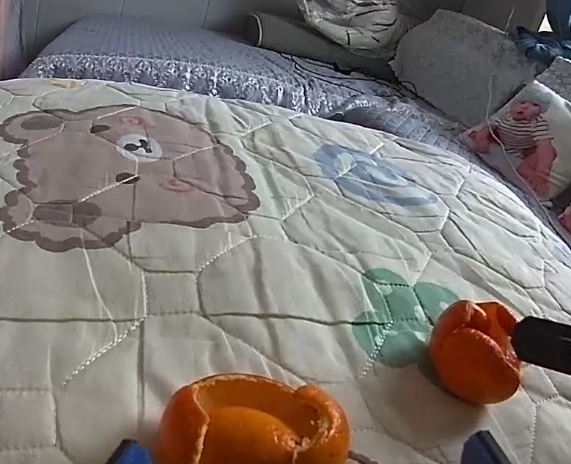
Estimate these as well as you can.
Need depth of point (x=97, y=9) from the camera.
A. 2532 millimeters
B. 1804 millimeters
B
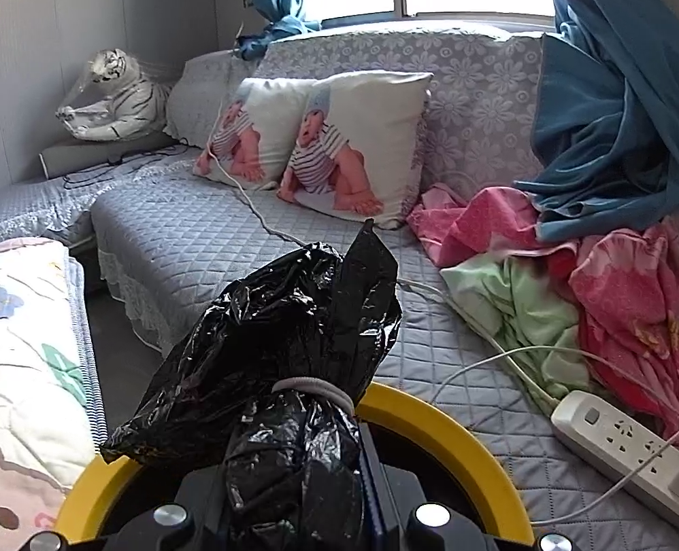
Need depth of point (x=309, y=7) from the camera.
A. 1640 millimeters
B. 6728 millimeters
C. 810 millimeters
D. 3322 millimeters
A
